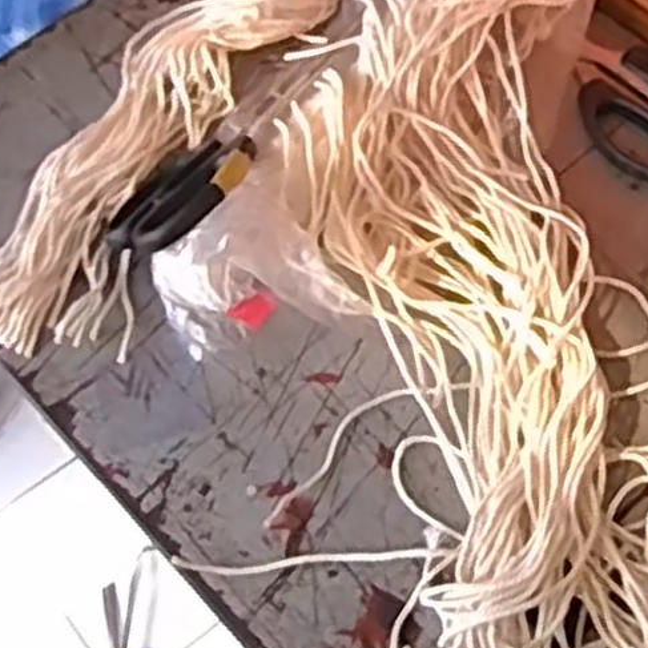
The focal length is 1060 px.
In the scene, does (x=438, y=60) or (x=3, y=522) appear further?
(x=3, y=522)

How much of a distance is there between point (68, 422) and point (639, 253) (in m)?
0.273

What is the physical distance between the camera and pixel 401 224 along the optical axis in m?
0.480

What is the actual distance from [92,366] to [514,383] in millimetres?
188

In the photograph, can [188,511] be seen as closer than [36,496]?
Yes

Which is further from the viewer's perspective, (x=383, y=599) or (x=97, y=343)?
(x=97, y=343)

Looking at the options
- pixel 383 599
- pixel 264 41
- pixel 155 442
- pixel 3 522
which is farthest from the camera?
pixel 3 522

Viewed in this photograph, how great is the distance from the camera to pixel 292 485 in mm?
444

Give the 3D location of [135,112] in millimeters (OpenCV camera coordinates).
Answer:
(-91, -102, 524)

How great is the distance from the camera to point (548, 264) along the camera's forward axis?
466mm

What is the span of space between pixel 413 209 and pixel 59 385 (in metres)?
0.179

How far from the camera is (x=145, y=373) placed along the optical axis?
47.6 centimetres

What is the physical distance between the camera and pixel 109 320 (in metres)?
0.487

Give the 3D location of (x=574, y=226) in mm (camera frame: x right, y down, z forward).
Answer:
(112, -44, 474)

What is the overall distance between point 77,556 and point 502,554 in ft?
3.377

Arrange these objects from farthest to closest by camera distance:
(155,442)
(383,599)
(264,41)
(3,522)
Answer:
(3,522) > (264,41) > (155,442) > (383,599)

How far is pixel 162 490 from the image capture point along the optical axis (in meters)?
0.450

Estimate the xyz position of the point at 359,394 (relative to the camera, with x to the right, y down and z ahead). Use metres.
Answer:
(0.016, 0.031, 0.464)

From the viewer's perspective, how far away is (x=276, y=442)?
455 millimetres

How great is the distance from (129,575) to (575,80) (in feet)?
3.201

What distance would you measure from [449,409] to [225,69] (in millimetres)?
220

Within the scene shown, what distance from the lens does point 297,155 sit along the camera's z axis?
48.0 cm

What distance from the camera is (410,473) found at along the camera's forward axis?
1.450 ft
